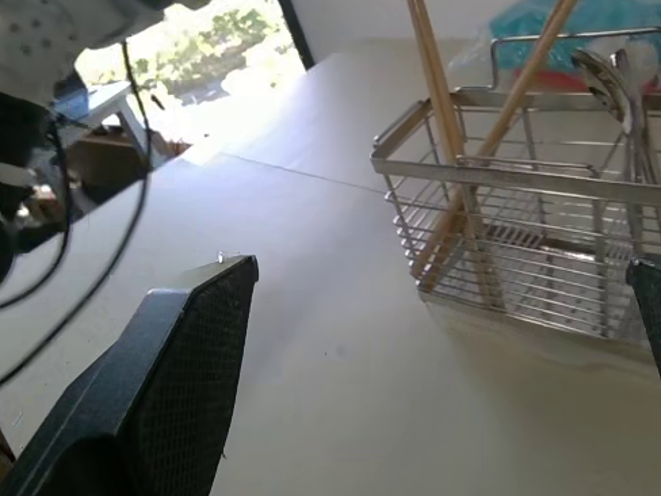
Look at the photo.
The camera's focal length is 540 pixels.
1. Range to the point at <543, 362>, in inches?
Somewhere near 13.2 in.
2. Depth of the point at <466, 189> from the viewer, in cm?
31.4 cm or so.
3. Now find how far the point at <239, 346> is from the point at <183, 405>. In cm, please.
I'd say 2.4 cm.
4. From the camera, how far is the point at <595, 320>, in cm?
It's 33.9 cm away.
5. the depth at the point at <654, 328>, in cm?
That's 8.9 cm.
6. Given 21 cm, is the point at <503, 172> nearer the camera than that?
No
